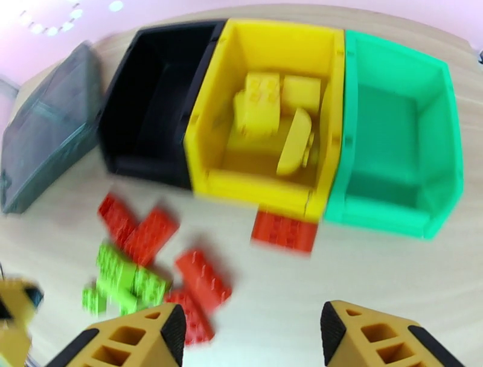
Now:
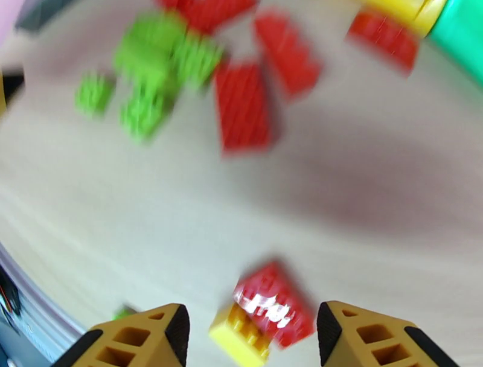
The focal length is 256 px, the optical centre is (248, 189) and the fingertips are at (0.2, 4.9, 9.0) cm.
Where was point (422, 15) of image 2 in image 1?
[310, 209]
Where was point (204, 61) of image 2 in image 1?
[156, 294]
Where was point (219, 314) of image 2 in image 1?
out of view
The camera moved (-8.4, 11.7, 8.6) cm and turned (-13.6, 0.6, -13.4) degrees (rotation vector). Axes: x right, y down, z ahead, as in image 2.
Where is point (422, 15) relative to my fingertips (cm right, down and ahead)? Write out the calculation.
Same point in image 1: (310, 209)
Lens distortion: too large to triangulate
Depth: about 12.1 cm
Right of the camera: about 13.8 cm
Down from the camera: about -13.7 cm
From the fingertips = (right, down, depth) - fingertips = (13.8, -13.7, 12.1) - (0.2, 4.9, 9.0) = (13.6, -18.6, 3.1) cm
Would the fingertips close on that exact spot? no
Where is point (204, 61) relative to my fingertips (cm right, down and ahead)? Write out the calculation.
Same point in image 1: (156, 294)
Lens distortion: too large to triangulate
Depth: about 16.7 cm
Right of the camera: about -3.3 cm
Down from the camera: about -9.4 cm
From the fingertips = (right, down, depth) - fingertips = (-3.3, -9.4, 16.7) - (0.2, 4.9, 9.0) = (-3.5, -14.3, 7.7) cm
Would the fingertips close on that exact spot? no
